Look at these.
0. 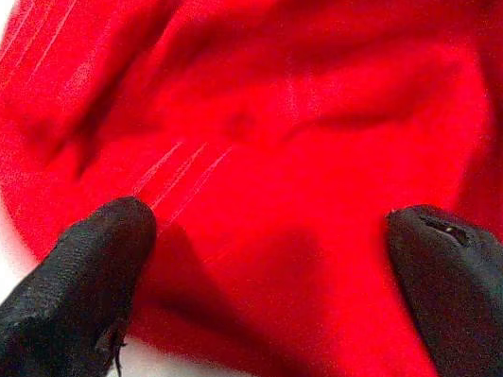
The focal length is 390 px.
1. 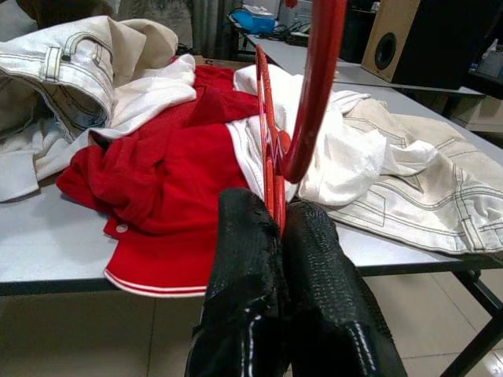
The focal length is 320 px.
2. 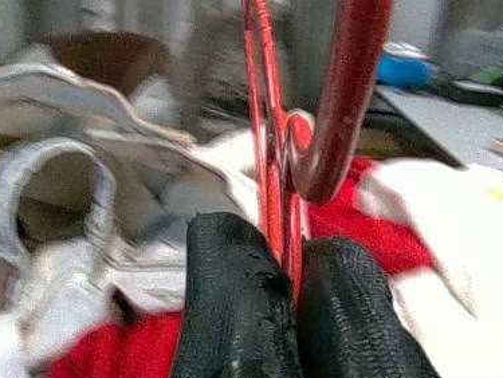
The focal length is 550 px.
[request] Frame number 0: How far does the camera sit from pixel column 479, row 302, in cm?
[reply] 6.6
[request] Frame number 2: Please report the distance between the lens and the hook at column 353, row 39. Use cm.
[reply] 5.1
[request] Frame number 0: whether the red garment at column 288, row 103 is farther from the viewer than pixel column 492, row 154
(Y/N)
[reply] Y.
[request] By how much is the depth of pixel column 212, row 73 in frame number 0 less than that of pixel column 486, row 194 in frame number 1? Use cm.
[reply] 23.6
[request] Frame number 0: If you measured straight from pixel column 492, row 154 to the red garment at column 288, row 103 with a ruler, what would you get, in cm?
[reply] 6.2
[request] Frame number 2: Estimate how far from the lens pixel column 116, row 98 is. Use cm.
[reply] 32.7
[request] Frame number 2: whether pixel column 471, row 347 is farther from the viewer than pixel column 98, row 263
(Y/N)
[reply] N.
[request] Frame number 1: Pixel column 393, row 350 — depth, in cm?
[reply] 5.6
